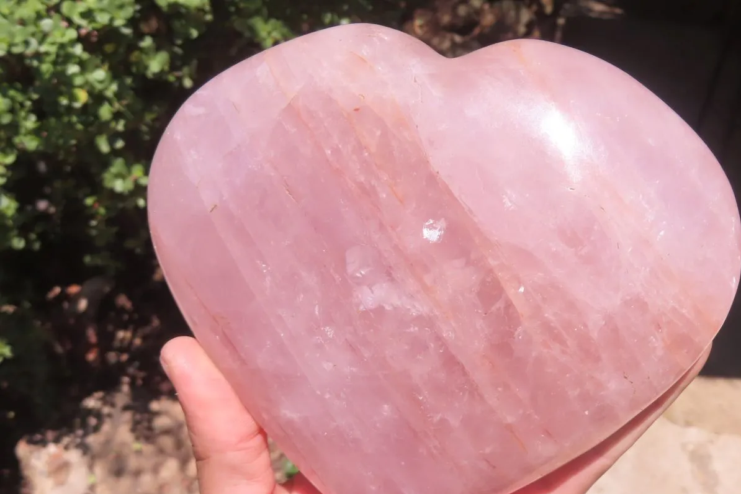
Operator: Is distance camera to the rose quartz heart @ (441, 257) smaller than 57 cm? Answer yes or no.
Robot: Yes.
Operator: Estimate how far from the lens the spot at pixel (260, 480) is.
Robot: 29.4 cm.
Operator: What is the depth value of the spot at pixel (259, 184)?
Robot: 27.3 cm.
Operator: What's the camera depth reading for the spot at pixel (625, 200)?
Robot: 26.8 cm.
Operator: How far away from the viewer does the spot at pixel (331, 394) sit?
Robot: 27.1 cm.
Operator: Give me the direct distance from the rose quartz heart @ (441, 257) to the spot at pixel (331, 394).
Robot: 5.1 cm.
